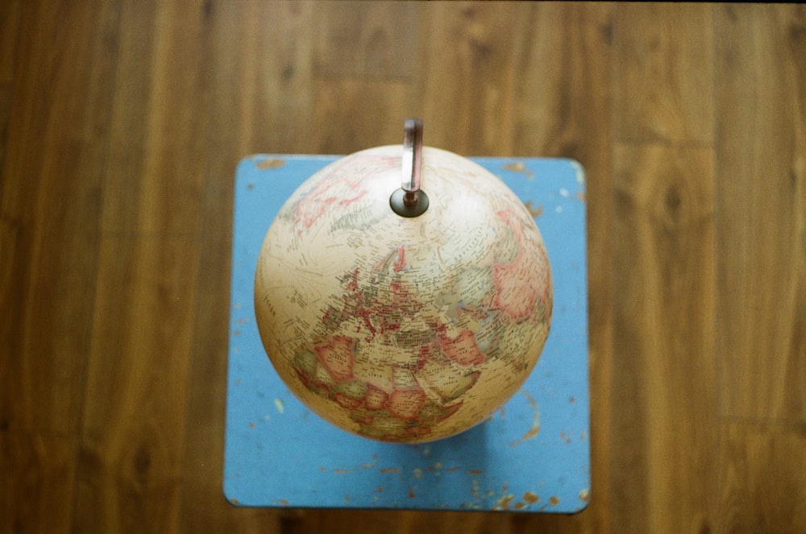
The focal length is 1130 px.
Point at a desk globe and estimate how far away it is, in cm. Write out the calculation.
Location: (402, 293)
Edge pixels: (385, 148), (421, 440)
Apparent size = √((421 - 385)² + (440 - 148)²) = 294 px
Physical size ≈ 24.6 cm
Distance from the camera = focal length × physical size / apparent size = 1130 × 24.6 / 294 = 94.6 cm
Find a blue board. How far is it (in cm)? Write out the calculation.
Location: (430, 470)
Edge pixels: (227, 403), (585, 367)
Apparent size = √((585 - 227)² + (403 - 367)²) = 360 px
Physical size ≈ 38.1 cm
Distance from the camera = focal length × physical size / apparent size = 1130 × 38.1 / 360 = 119.6 cm
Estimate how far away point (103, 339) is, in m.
1.632
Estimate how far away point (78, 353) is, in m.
1.630
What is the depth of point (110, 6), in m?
1.742
